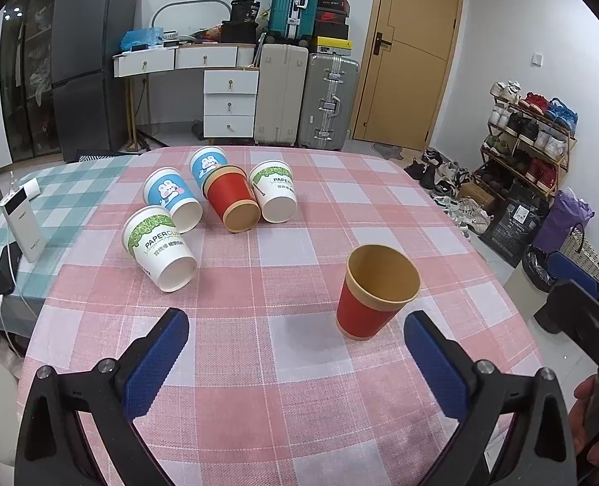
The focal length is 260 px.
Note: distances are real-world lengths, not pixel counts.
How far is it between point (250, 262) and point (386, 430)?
0.822 ft

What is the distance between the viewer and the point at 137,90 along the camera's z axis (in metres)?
1.53

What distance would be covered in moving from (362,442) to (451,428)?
102 millimetres

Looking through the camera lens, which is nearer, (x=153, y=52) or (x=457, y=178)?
(x=153, y=52)

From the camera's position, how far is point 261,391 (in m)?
0.20

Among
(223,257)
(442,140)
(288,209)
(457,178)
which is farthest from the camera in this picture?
(442,140)

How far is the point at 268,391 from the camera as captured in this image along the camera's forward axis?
207mm

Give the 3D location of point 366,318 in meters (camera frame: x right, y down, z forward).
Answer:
(0.061, 0.068, 0.224)

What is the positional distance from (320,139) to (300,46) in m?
0.69

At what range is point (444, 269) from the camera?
36.8 cm

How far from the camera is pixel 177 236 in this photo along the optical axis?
0.27m

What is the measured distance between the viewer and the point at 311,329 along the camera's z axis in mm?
265

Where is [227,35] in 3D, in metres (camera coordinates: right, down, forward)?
(-0.454, -1.315, 1.207)

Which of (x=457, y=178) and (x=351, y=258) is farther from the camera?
(x=457, y=178)

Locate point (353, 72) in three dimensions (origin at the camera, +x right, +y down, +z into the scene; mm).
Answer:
(369, -1141, 1441)

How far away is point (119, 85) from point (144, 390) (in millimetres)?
2086

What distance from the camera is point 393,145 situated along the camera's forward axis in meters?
2.48

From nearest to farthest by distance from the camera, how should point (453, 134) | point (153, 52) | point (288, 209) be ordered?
1. point (288, 209)
2. point (153, 52)
3. point (453, 134)

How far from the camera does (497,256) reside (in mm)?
1232

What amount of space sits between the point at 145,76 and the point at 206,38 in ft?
2.12

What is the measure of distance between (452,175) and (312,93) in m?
1.38

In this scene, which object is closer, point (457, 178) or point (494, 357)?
point (494, 357)

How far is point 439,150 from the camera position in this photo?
8.147ft
